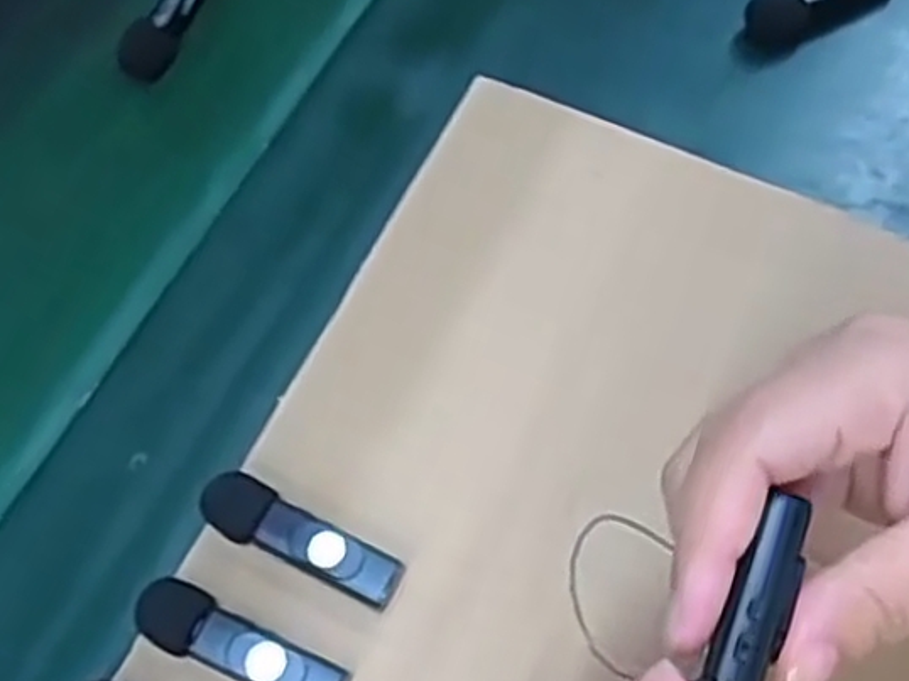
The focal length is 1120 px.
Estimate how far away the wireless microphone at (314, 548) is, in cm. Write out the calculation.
Edges: (204, 488), (392, 596)
Real size parallel to the image plane ≈ 6.6 cm
Apparent size = √((392 − 204)² + (596 − 488)²) = 217 px
Depth = focal length × real size ÷ apparent size = 1120 × 6.6 ÷ 217 = 34.1 cm
